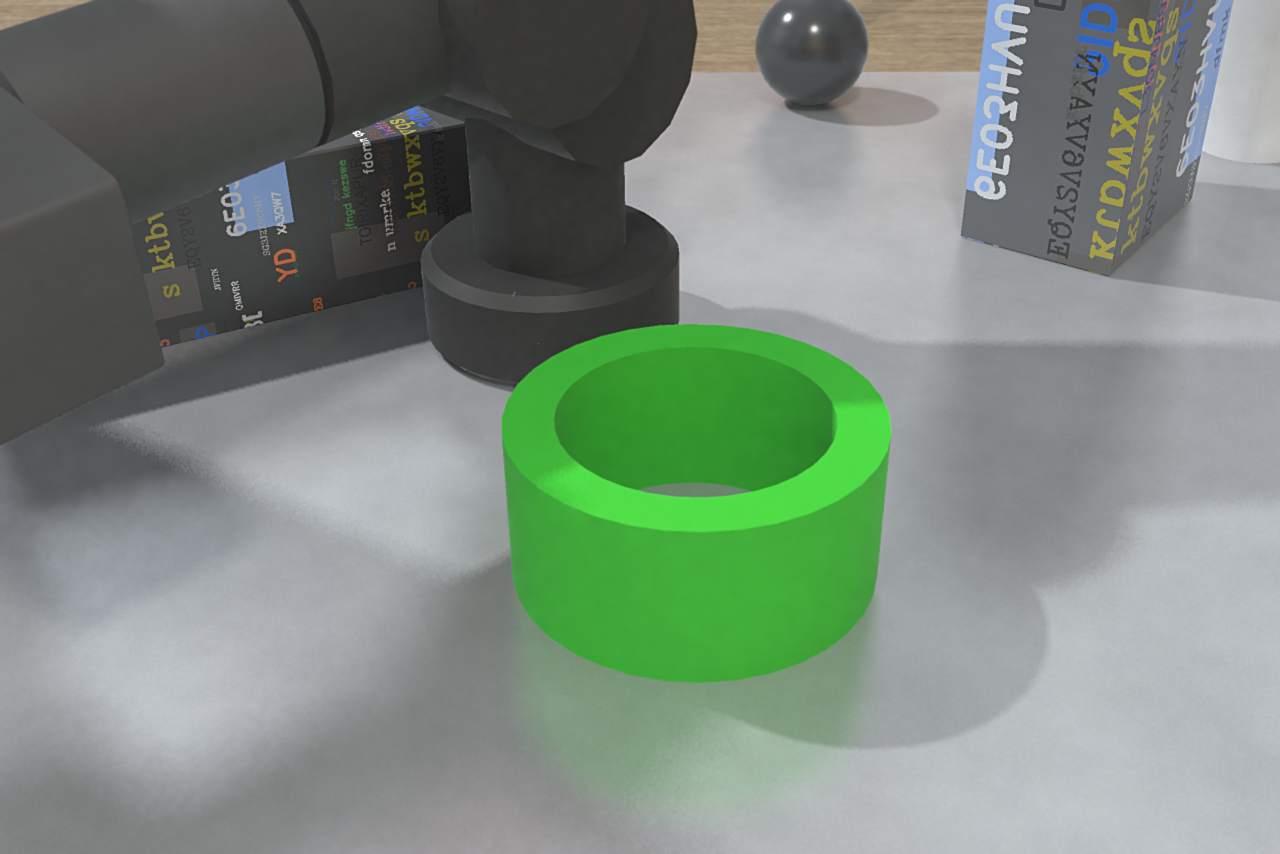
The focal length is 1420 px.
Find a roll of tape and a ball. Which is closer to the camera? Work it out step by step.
Roll of tape: at (693, 553), depth ≈ 34.0 cm
Ball: at (811, 49), depth ≈ 68.5 cm
Depths: 34.0 < 68.5
Answer: roll of tape
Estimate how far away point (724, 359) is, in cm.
41.4
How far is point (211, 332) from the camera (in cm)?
52.1
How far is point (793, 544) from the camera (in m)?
0.34
